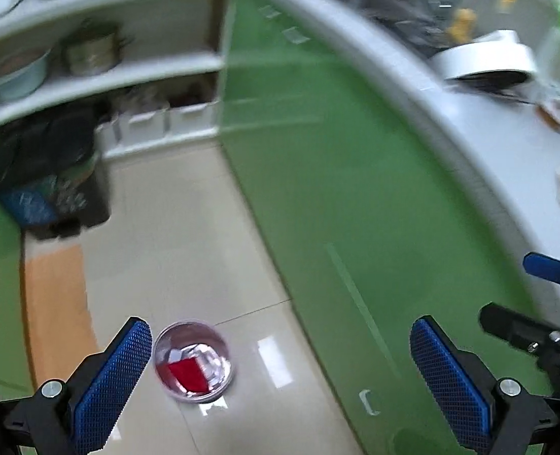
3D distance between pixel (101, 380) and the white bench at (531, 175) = 478 mm
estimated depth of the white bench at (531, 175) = 318 mm
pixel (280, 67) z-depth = 666 mm
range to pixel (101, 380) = 69 mm
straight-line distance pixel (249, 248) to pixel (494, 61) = 960 mm
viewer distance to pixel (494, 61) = 362 mm
